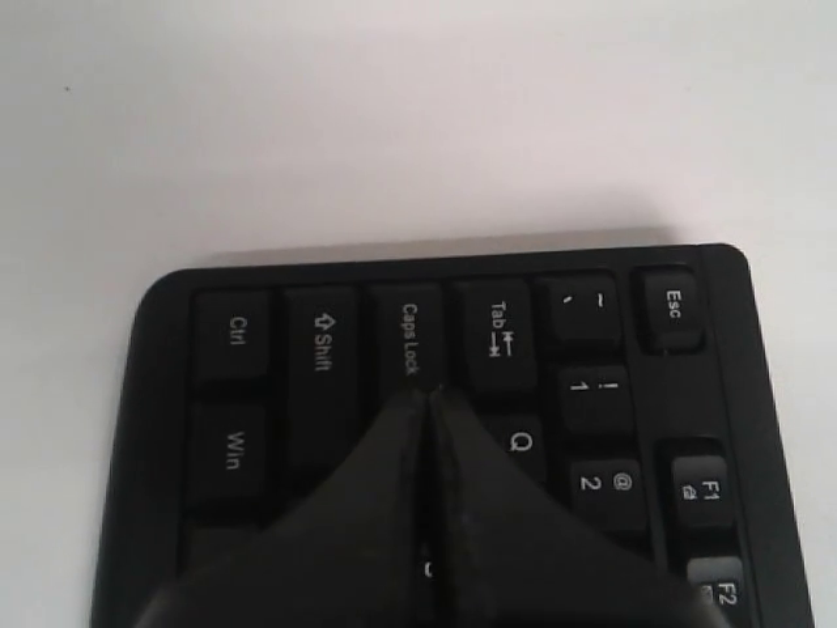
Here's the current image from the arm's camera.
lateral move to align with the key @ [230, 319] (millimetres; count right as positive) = -41
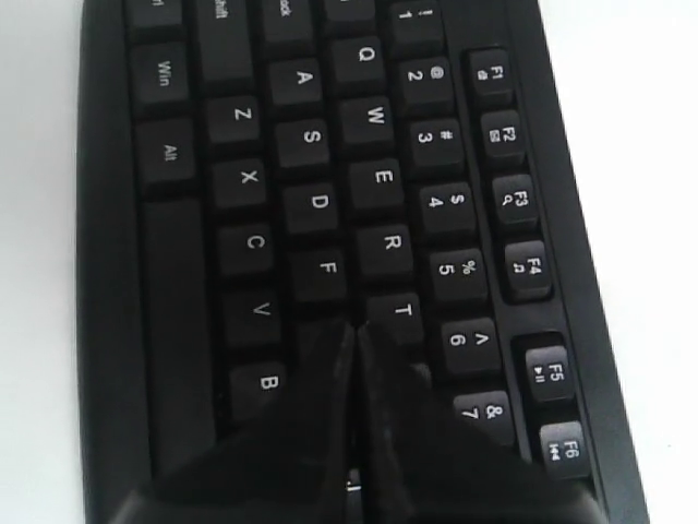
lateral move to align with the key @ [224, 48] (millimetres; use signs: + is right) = -37
